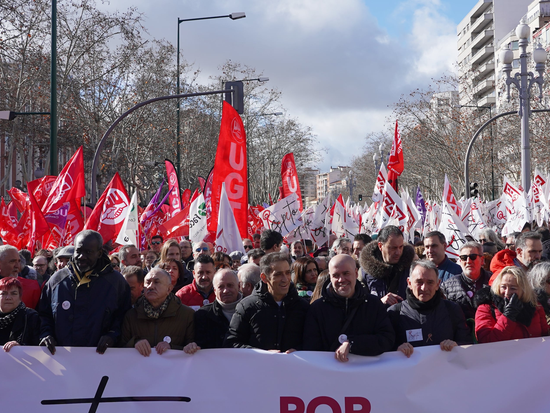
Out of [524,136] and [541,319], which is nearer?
[541,319]

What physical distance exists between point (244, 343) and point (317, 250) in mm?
8645

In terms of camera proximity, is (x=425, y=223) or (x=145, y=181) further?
(x=145, y=181)

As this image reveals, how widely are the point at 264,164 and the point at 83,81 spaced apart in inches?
1276

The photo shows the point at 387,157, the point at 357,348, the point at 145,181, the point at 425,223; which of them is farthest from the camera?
the point at 145,181

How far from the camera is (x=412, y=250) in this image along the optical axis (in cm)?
673

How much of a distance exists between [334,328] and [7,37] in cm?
2110

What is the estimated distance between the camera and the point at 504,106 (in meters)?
61.9

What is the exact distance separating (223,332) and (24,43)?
70.7ft

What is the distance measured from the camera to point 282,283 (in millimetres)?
5086

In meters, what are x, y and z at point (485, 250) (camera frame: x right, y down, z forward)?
(2.24, 0.46, 8.89)

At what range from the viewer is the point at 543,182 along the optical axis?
19.0 meters

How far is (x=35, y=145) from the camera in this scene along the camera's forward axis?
43.1m

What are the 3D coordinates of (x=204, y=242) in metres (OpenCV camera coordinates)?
(-0.91, 0.46, 10.85)

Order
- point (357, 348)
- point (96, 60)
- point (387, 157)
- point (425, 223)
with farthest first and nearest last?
point (96, 60), point (387, 157), point (425, 223), point (357, 348)

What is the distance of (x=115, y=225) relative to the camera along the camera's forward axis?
1264cm

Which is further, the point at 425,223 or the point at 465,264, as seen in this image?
the point at 425,223

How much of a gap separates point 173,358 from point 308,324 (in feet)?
2.74

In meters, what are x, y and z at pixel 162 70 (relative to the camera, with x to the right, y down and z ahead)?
(-5.11, -6.17, 37.68)

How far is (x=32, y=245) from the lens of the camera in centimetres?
1260

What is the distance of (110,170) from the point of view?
4096 centimetres

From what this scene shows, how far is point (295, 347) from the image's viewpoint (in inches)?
204

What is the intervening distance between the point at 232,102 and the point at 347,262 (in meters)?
14.3
